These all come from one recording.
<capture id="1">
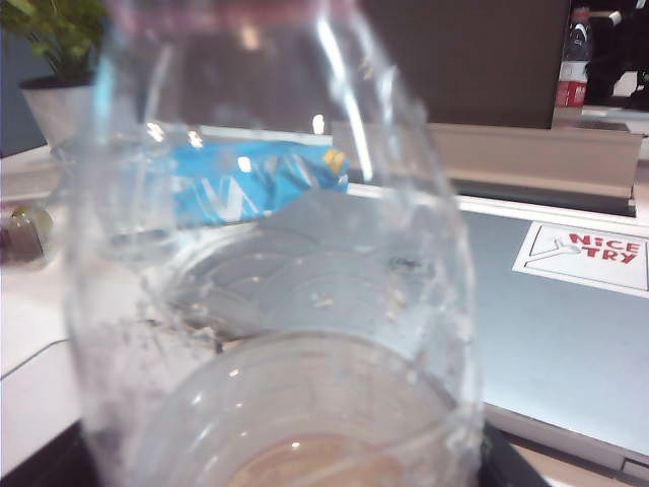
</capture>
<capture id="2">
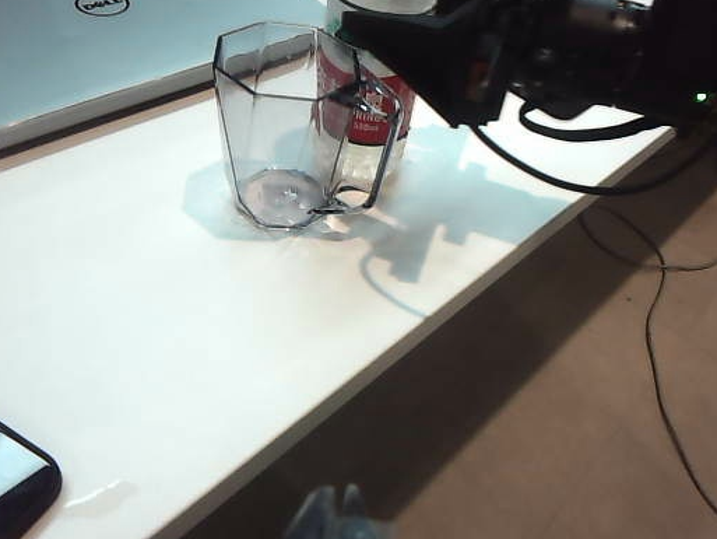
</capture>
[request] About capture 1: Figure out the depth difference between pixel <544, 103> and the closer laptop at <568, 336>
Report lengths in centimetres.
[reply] 27.9 centimetres
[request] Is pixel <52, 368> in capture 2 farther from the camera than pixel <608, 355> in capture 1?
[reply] Yep
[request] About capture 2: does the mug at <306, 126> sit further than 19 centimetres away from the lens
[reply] Yep
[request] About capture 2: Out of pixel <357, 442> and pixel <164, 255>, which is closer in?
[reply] Pixel <164, 255>
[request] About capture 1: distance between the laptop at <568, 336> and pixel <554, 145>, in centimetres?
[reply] 33.0 centimetres
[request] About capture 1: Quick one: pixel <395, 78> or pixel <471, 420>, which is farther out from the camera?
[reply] Pixel <395, 78>
